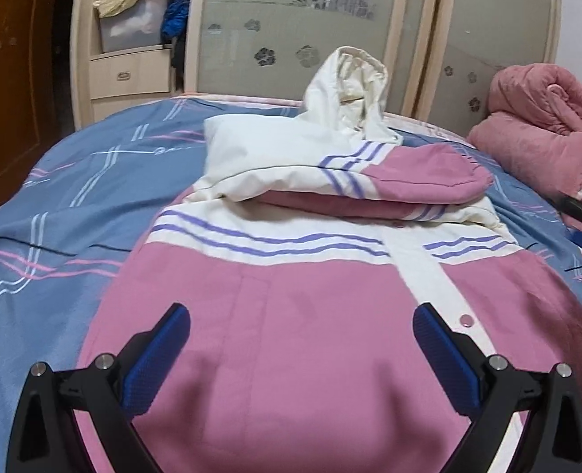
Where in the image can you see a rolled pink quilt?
(553, 127)

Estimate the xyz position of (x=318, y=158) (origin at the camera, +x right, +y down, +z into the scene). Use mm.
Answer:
(30, -85, 290)

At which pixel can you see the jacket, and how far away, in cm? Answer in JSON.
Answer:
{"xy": [300, 322], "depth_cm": 18.7}

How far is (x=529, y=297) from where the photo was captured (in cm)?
22.3

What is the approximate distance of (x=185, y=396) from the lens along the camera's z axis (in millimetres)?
128

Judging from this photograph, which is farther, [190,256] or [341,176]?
[341,176]

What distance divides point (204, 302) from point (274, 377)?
7.4 cm

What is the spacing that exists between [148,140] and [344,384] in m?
0.505

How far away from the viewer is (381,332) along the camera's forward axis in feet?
0.614

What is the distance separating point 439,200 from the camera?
0.313 metres

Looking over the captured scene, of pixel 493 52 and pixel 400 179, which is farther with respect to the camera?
pixel 493 52

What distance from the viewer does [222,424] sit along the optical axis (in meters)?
0.120

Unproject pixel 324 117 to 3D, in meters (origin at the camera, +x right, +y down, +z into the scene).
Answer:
(0.063, -0.228, 0.487)

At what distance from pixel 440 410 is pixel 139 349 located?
0.182 meters

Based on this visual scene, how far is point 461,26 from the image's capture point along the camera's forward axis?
2.455ft

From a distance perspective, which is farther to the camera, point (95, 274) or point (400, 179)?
point (400, 179)

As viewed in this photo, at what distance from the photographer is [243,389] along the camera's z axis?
0.459 ft

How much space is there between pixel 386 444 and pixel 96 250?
0.282 meters

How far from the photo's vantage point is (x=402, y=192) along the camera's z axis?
0.974ft

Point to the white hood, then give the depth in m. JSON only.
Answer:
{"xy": [353, 91], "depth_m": 0.593}

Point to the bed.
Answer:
(56, 211)
